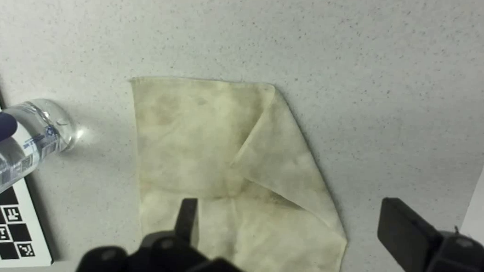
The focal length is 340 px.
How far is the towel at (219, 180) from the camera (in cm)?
44.5
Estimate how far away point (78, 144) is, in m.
0.44
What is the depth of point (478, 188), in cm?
40.5
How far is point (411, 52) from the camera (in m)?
0.35
